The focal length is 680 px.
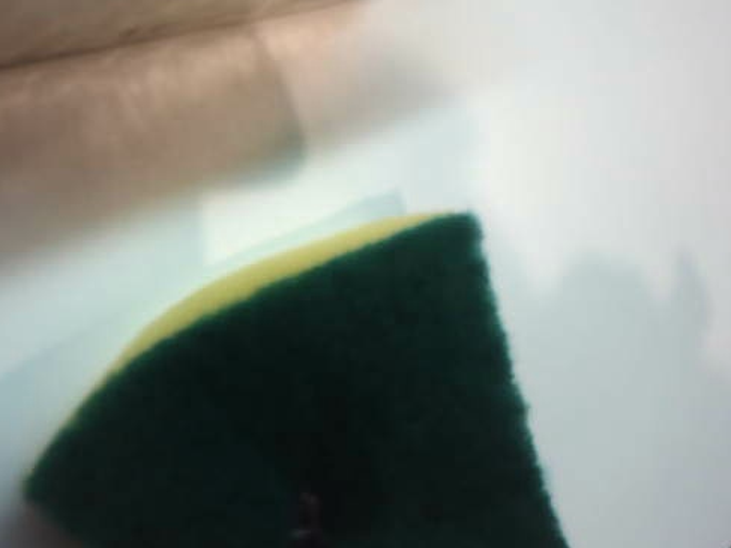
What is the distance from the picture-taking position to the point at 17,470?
8.7cm

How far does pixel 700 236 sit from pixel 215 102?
14.1 centimetres

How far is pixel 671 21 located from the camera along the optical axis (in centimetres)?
18.5

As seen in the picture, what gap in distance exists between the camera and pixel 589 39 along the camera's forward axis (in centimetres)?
16.3

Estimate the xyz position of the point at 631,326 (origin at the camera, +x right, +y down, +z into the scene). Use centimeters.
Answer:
(6.3, 1.2, 16.7)

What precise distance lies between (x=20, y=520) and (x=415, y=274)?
0.06 meters

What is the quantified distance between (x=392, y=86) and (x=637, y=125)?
0.256 feet

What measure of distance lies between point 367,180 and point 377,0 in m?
0.03

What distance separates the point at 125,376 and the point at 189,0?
0.160 feet

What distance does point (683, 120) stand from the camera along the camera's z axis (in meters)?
0.19

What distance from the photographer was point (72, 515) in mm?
81

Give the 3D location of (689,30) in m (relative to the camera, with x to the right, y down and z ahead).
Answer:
(0.089, -0.067, 0.190)

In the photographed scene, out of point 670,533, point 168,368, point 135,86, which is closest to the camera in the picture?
point 168,368

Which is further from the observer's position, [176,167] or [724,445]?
[724,445]

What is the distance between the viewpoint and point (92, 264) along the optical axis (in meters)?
0.09

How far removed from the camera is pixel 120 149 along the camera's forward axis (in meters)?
0.10

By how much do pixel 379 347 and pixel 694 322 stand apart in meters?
0.13

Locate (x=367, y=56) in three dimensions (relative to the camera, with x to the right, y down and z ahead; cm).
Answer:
(0.0, -4.0, 12.4)

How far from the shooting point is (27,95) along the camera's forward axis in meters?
0.09

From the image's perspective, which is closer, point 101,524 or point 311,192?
point 101,524

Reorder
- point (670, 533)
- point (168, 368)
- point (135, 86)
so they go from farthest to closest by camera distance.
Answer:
point (670, 533) → point (135, 86) → point (168, 368)

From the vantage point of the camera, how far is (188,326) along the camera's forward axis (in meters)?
0.08

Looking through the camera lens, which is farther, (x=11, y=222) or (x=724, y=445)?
(x=724, y=445)
